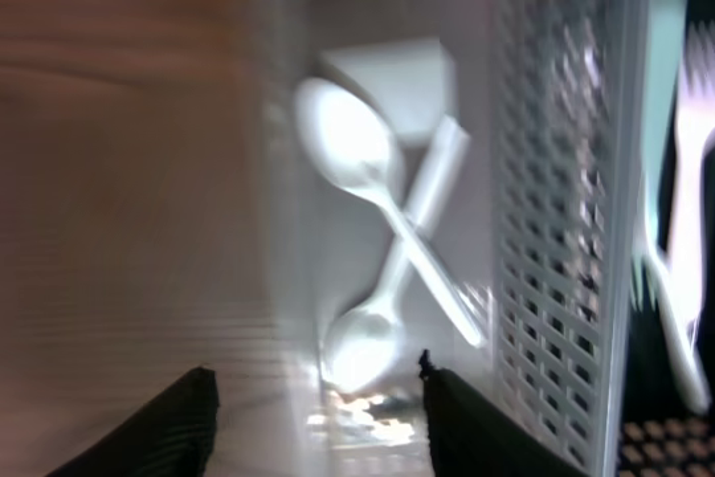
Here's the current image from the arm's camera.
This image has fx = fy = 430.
to get to the spoon at (346,134), which way does the gripper go and how far on each axis
Reply in plain English.
Shift 2 cm to the right, 2 cm up and 16 cm forward.
